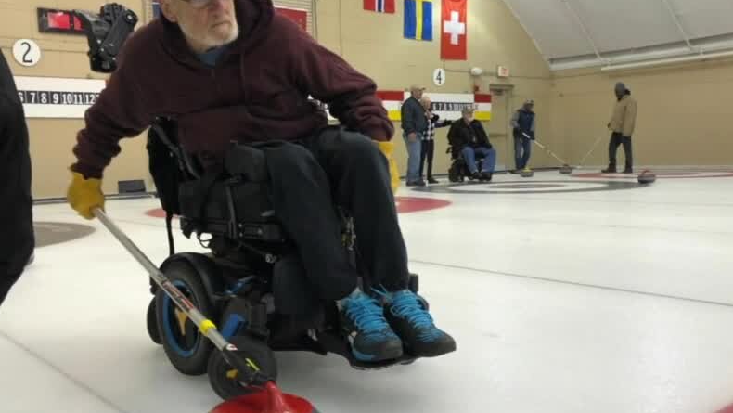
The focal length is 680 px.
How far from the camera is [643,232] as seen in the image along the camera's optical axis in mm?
3384

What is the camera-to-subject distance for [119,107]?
1.53 meters

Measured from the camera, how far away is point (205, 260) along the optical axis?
147 centimetres

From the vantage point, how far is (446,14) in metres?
10.4

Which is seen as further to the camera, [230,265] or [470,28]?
[470,28]

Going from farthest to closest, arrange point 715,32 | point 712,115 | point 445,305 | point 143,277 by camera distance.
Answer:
point 712,115, point 715,32, point 143,277, point 445,305

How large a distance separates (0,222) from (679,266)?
91.8 inches

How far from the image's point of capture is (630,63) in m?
5.47

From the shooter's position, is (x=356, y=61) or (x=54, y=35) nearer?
(x=54, y=35)

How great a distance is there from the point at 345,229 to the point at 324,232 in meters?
0.16

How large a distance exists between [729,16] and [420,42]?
6.67 meters

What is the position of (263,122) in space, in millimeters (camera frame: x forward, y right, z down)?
(1445, -220, -177)

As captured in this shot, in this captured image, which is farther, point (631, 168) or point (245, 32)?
point (631, 168)

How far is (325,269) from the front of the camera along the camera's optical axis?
1226mm

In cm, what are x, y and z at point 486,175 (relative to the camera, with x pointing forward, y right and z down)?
(854, 148, -37)

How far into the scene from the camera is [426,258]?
9.44 feet

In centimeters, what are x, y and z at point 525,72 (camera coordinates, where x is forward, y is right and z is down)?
(898, 205, -172)

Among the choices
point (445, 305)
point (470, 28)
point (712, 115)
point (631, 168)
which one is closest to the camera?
point (445, 305)

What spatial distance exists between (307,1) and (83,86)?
329 centimetres

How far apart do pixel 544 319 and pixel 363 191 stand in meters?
0.78

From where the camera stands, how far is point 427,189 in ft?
24.4

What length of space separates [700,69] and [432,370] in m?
5.70

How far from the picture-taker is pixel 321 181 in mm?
1285
